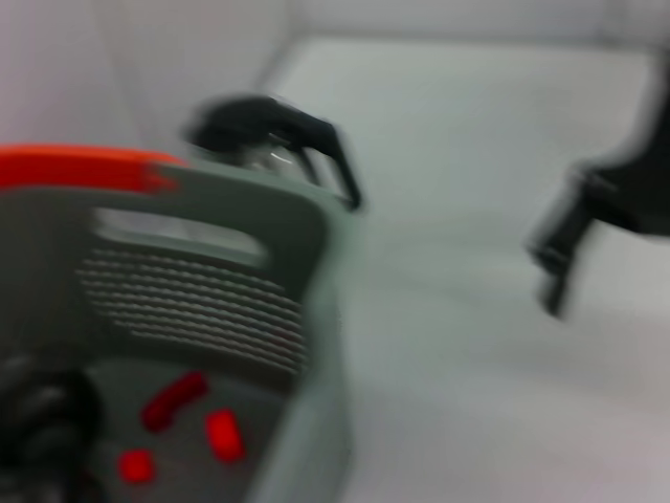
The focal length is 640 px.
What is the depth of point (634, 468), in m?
0.385
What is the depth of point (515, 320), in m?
0.475
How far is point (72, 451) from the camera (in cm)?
38.1
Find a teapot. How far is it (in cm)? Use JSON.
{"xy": [273, 132], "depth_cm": 50.1}
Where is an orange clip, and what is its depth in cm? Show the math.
Position in the image: (83, 168)
Opposite edges: (89, 187), (90, 146)
Span in pixels = √((90 - 89)² + (187 - 146)²) = 41 px
Actual span ≈ 2.4 cm
Distance from the camera = focal length · actual span / span in pixels = 640 · 2.4 / 41 = 37.5 cm
